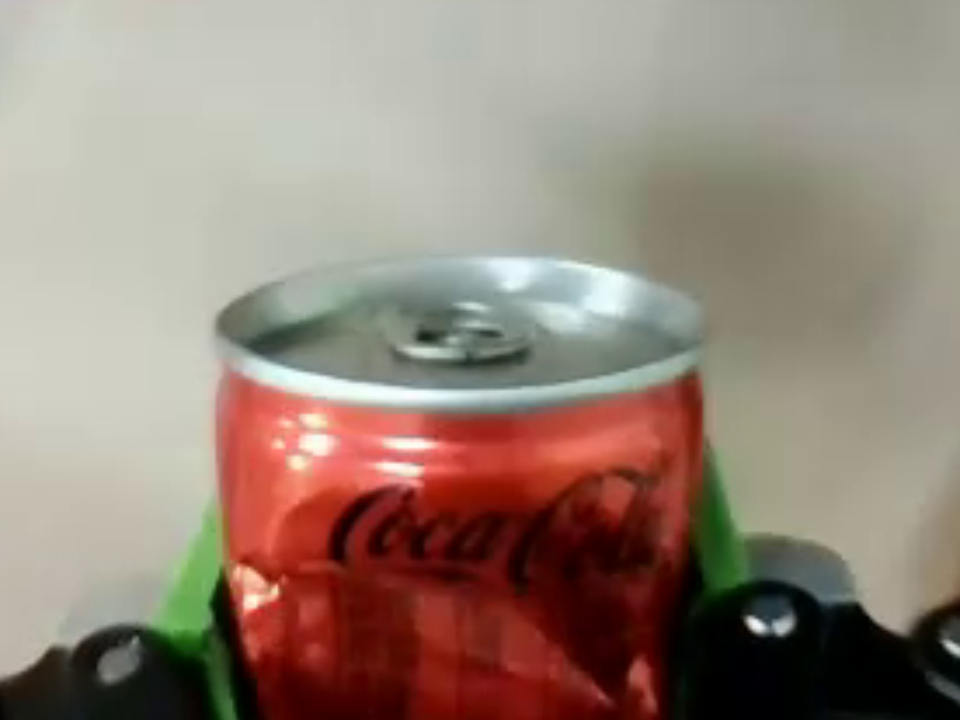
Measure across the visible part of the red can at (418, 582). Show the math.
Real size ≈ 4.4 cm
Endpoints: (224, 582), (686, 582)
Size in pixels = 686 - 224 = 462 px
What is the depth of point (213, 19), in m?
0.238
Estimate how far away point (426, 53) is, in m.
0.229
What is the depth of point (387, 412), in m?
0.107
